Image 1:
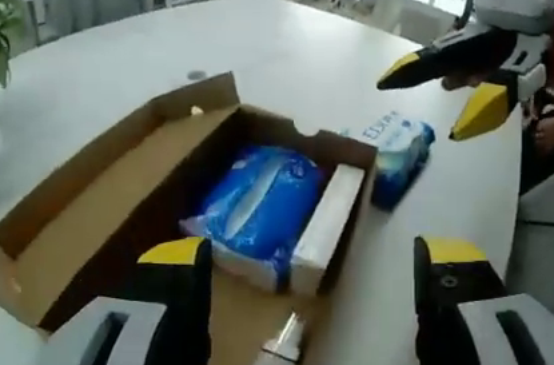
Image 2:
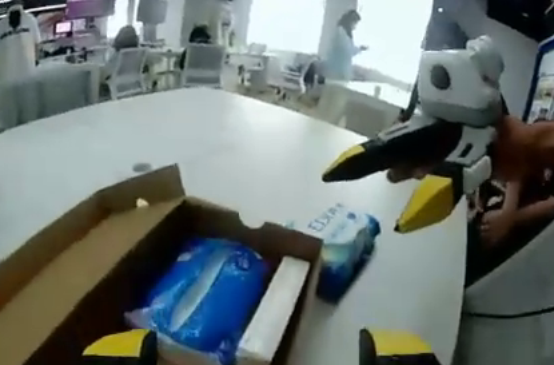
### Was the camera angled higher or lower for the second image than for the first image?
higher

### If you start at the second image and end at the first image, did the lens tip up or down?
down

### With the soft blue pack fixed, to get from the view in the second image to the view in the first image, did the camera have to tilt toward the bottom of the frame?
yes

